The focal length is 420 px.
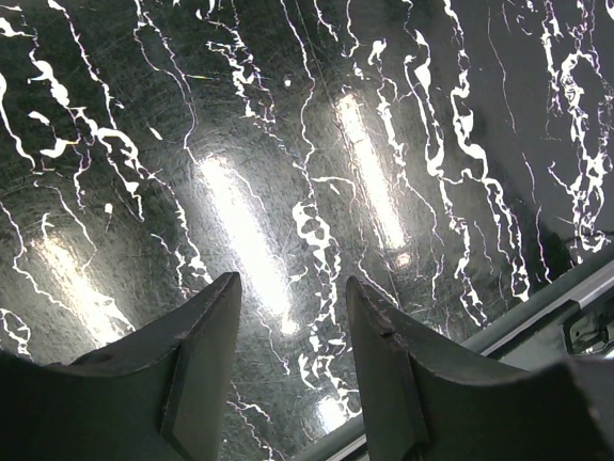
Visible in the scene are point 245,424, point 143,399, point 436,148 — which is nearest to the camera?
point 143,399

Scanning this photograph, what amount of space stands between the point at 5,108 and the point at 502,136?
394 millimetres

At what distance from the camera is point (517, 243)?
0.420 meters

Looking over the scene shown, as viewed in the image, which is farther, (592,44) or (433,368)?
(592,44)

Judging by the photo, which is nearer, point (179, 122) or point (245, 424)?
point (179, 122)

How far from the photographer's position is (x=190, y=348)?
84mm

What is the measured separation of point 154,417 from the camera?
64mm

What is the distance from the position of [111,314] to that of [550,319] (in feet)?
1.448

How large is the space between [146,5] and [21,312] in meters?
0.215

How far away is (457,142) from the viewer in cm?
37.3

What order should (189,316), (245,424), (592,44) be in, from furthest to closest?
1. (592,44)
2. (245,424)
3. (189,316)

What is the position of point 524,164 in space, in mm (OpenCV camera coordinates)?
(213, -64, 408)

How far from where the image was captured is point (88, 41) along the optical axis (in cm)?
25.5

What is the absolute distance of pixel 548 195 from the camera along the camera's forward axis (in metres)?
0.426

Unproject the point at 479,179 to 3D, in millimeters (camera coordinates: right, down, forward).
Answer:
(161, -47, 390)

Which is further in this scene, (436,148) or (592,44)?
(592,44)

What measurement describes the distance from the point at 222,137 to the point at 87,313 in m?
0.154

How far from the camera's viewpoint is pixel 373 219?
0.353 metres

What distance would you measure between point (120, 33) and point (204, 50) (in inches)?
2.11

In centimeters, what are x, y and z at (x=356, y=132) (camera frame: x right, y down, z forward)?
(3.9, -7.8, 33.5)

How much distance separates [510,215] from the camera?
411mm

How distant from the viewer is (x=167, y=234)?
29.2cm

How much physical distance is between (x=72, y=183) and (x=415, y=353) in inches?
10.23
